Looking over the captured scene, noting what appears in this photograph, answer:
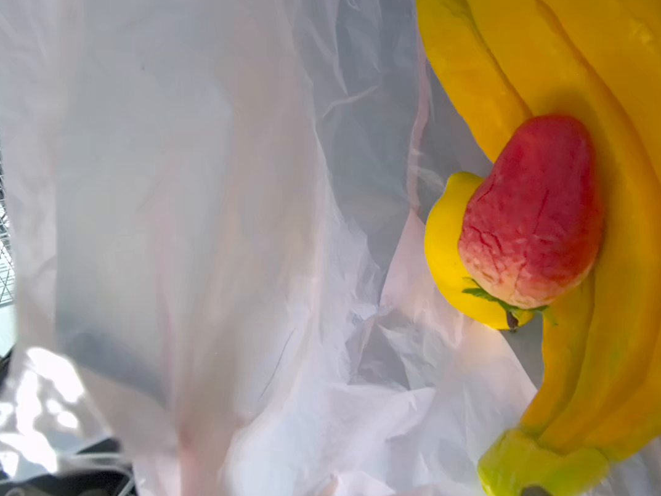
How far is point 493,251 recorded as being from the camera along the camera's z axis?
0.591ft

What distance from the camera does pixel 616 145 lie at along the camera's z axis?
0.157 m

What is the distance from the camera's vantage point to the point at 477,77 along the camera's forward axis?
202 millimetres

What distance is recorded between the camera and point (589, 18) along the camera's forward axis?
0.152 m

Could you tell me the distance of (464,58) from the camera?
0.669 feet

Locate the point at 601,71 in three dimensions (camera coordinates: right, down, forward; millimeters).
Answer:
(91, -55, 154)

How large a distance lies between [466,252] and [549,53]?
0.076 metres

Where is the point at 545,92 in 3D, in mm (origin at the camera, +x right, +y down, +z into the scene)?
(84, -56, 177)

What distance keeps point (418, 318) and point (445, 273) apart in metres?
0.063

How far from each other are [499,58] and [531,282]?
90 millimetres

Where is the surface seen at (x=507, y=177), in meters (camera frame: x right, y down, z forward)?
(0.070, -0.025, 0.176)

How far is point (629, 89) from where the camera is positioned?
147 millimetres

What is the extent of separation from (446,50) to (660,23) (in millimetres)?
88

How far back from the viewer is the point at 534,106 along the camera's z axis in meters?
0.184

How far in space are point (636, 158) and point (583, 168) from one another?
0.015 metres

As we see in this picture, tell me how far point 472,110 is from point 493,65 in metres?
0.019

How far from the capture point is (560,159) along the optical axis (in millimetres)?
165

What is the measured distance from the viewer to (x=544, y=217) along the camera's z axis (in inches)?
6.54
